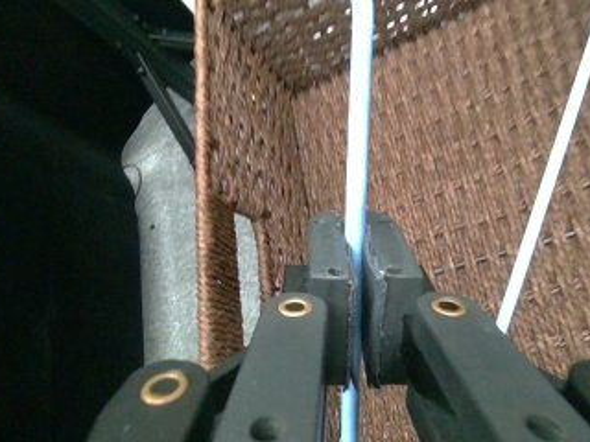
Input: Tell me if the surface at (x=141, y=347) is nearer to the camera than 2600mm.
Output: yes
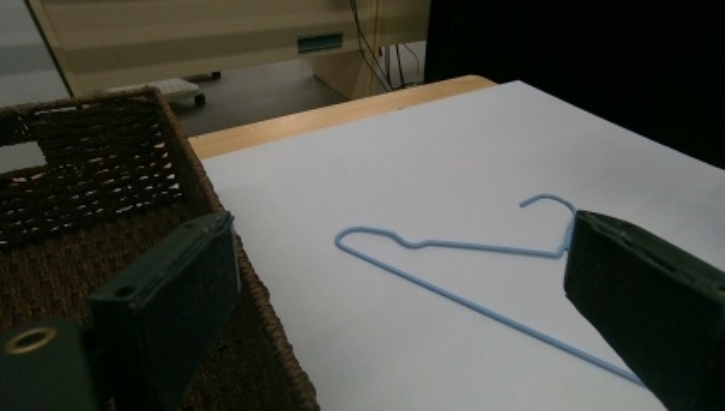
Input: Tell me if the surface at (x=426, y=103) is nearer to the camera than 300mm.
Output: no
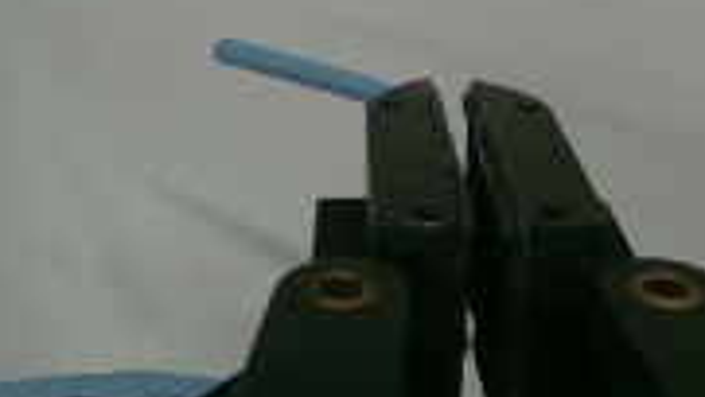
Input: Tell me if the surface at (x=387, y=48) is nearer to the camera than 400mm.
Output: yes
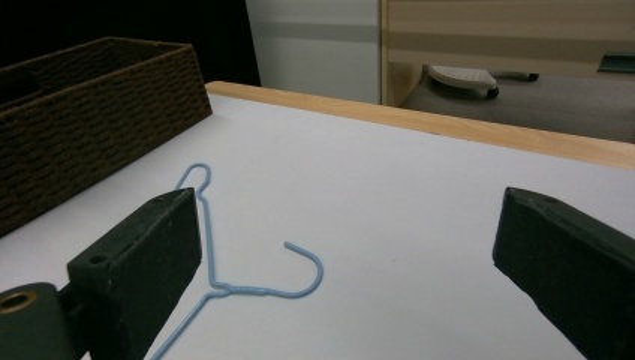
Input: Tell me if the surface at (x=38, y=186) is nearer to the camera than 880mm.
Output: yes
